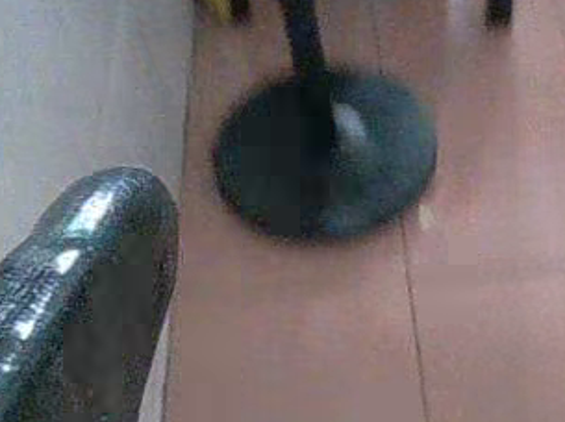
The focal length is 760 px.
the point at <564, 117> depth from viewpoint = 37.7 inches
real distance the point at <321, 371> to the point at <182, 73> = 17.0 inches
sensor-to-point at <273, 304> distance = 34.8 inches
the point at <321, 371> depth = 33.1 inches
